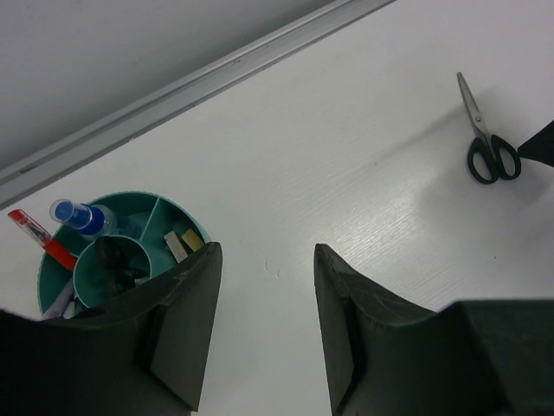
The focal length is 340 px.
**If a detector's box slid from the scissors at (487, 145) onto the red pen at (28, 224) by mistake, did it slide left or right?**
left

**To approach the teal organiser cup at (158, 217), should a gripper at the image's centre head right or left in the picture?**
left

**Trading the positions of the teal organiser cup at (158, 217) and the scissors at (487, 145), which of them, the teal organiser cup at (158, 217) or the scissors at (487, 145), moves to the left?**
the scissors

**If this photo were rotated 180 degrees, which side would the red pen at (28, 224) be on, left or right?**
right

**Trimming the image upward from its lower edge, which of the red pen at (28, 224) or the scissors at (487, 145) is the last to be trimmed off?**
the scissors

